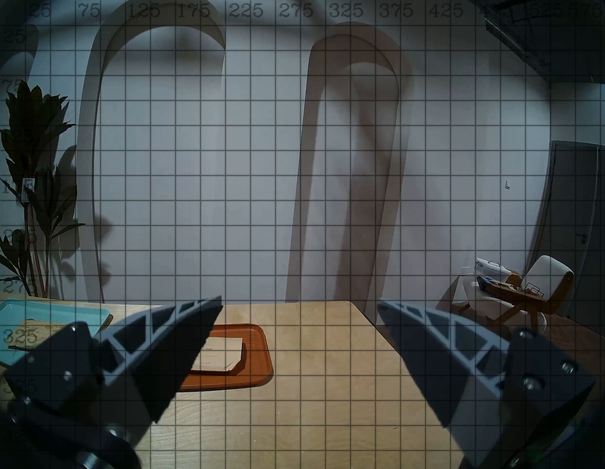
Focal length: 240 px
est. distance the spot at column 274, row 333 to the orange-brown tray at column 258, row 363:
0.11 metres.
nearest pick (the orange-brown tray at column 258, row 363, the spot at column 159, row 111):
The orange-brown tray at column 258, row 363.
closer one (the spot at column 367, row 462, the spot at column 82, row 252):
The spot at column 367, row 462.
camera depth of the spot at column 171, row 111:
1.35 metres.
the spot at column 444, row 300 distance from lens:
2.12 metres.
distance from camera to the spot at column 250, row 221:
1.48 metres.
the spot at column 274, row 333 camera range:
0.54 metres.
